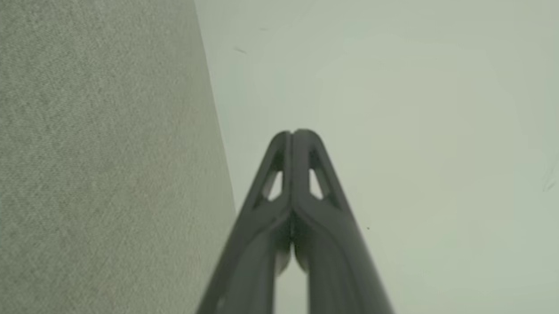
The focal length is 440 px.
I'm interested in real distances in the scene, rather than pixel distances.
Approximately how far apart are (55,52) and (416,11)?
43.1 cm

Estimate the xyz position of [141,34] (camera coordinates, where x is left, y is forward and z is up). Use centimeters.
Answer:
(10.4, 32.5, 9.4)

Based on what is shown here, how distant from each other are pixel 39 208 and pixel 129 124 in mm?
111

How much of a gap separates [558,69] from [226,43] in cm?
42.6

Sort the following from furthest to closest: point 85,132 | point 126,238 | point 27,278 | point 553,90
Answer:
point 553,90 > point 126,238 > point 85,132 > point 27,278

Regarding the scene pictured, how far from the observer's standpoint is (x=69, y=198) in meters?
0.231

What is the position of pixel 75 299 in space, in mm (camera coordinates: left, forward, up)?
(110, 241, -78)

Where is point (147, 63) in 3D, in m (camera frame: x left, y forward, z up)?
(0.103, 0.340, 0.074)

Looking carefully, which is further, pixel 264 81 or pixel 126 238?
pixel 264 81

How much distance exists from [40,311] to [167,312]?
0.599ft

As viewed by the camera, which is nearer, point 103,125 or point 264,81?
point 103,125

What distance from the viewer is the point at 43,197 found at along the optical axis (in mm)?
210

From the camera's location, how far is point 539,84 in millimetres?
538

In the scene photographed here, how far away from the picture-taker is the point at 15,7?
184mm

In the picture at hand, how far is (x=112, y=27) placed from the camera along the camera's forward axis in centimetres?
27.7

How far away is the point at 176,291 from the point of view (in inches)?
15.98

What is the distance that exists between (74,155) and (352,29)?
1.317ft

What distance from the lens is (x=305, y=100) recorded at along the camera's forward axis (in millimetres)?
596

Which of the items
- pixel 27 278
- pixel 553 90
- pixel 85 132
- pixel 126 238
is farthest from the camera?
pixel 553 90

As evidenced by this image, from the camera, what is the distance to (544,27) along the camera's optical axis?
50.3cm

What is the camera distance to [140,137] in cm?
32.5

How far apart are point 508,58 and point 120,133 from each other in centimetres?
47.2

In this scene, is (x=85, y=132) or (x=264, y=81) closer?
(x=85, y=132)
